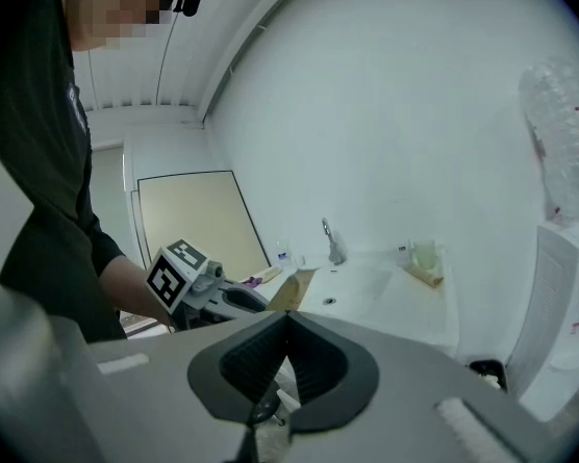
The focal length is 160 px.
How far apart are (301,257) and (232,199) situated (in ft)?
2.905

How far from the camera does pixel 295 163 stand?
959mm

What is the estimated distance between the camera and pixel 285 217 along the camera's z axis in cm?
114.1

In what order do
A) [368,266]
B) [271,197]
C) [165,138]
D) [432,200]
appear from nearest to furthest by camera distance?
[432,200]
[368,266]
[271,197]
[165,138]

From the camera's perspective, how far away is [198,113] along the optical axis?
161.1 cm

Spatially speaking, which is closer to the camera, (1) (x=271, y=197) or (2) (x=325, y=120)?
(2) (x=325, y=120)

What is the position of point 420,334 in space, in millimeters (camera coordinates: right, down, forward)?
(263, 210, 226)

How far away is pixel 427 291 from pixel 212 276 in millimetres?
552

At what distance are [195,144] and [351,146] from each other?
1830 millimetres

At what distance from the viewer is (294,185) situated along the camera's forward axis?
1011 millimetres

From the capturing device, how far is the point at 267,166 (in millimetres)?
1158

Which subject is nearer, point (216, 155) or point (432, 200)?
point (432, 200)

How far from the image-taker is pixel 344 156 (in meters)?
0.730

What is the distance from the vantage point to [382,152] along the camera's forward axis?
1.955 ft

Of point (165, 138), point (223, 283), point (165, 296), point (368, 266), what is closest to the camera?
point (165, 296)

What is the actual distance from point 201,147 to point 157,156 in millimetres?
522

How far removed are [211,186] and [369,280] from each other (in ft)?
4.799

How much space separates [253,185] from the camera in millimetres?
1338

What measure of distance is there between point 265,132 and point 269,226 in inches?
29.41

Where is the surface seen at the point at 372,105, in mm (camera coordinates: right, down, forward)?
(378, -585, 558)

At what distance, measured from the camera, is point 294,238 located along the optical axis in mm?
1126

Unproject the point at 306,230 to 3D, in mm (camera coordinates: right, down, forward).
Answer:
(112, -7, 1022)
